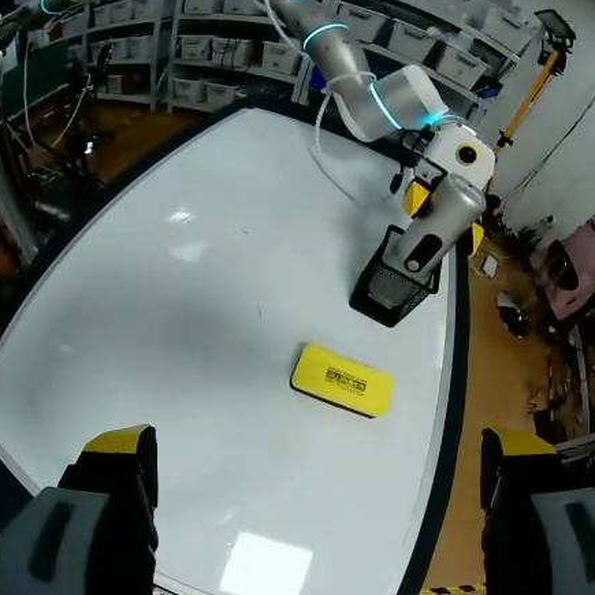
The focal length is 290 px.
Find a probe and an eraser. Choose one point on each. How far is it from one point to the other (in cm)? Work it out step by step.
Probe: at (428, 240), depth ≈ 26.2 cm
Eraser: at (342, 380), depth ≈ 30.1 cm
Gap in the image plane ≈ 16.6 cm
Depth gap = 30.1 - 26.2 = 3.9 cm
Total distance = √(gap in the image plane² + depth gap²) = √(16.6² + 3.9²) = 17.1 cm
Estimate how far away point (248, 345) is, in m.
0.316
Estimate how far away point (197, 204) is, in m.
0.401
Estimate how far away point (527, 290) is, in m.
1.963
